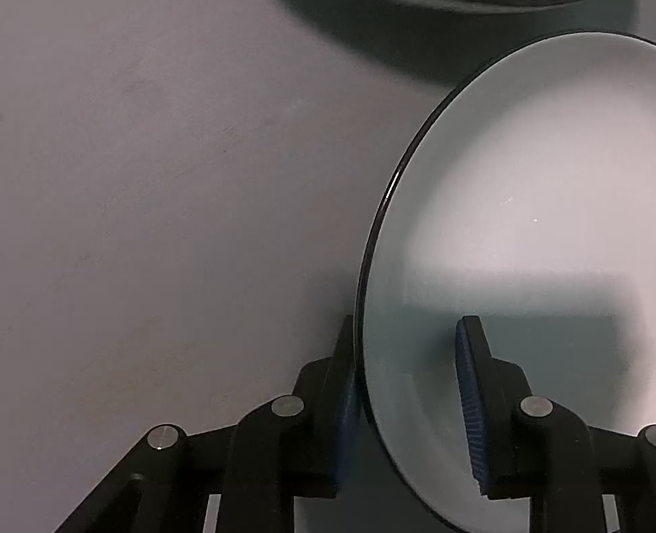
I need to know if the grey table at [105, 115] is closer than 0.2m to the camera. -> yes
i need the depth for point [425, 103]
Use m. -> Somewhere near 0.116m.
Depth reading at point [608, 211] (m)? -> Around 0.104m.
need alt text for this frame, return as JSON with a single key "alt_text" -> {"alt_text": "Black robot gripper with its jaws either side of the dark rim of a round white dish on a grey surface"}
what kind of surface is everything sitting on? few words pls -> plain, smooth greyish surface
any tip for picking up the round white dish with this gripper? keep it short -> pinch the rim gently, keep it level
